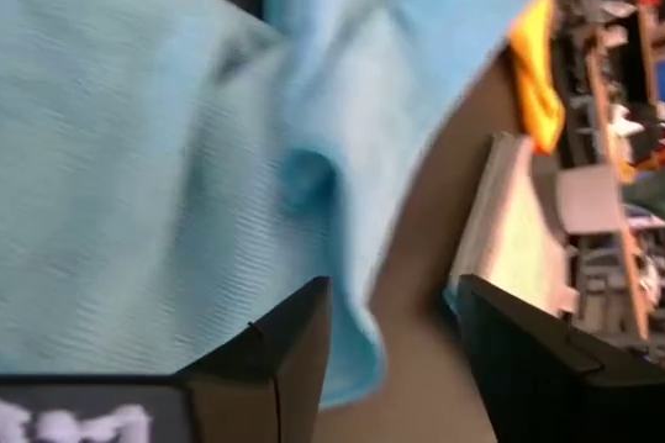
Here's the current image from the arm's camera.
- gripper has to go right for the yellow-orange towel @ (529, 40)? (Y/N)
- Y
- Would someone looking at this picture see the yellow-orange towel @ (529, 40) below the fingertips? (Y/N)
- N.
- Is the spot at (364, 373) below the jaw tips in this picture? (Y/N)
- Y.
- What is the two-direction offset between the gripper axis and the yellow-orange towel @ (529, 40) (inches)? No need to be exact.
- Shift 7 in right and 4 in up.
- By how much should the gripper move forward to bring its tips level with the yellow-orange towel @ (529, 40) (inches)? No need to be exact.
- Something like 15 in.
